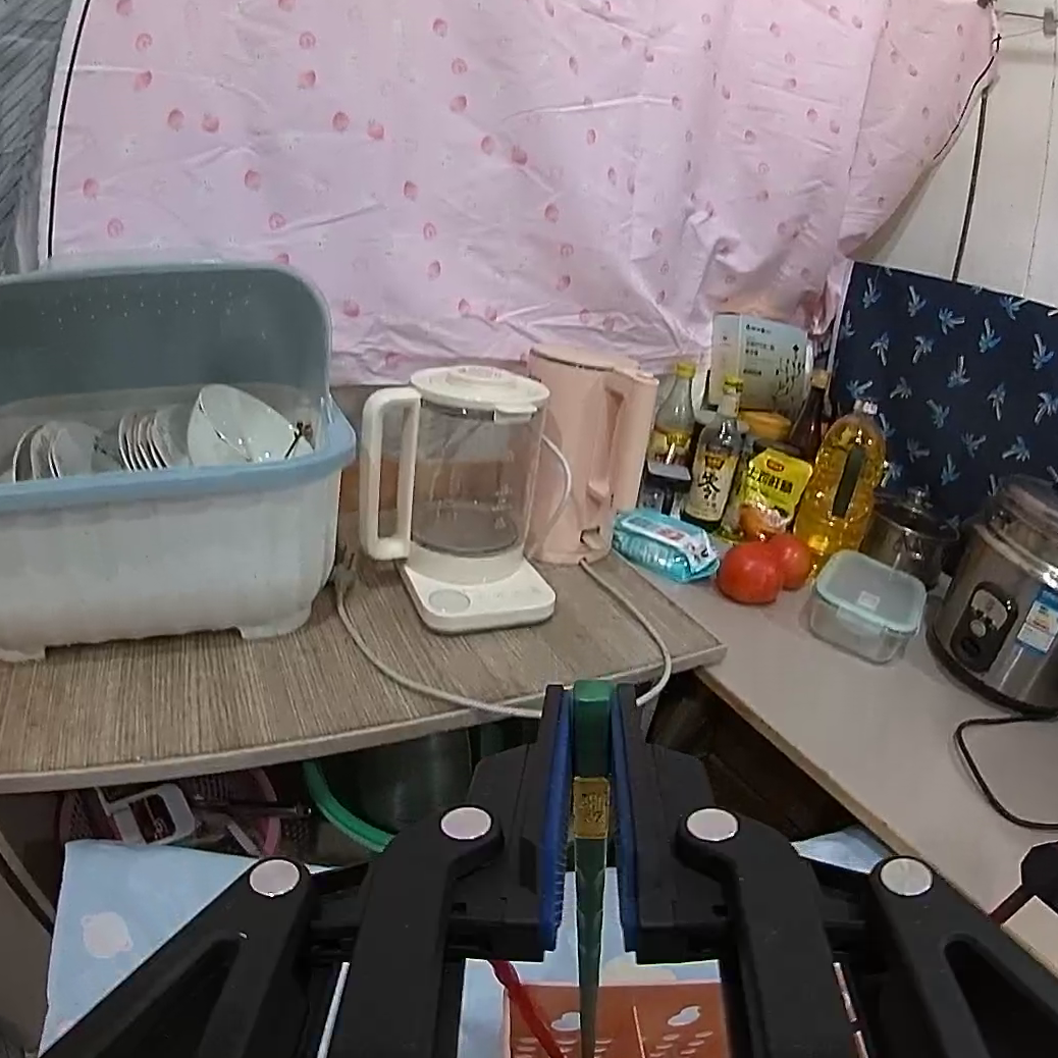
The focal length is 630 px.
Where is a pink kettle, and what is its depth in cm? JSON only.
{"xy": [601, 403], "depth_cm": 67.6}
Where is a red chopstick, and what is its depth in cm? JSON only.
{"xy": [512, 983], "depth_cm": 21.0}
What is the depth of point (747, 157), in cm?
86.1
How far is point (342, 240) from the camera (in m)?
0.610
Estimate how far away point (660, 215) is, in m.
0.831
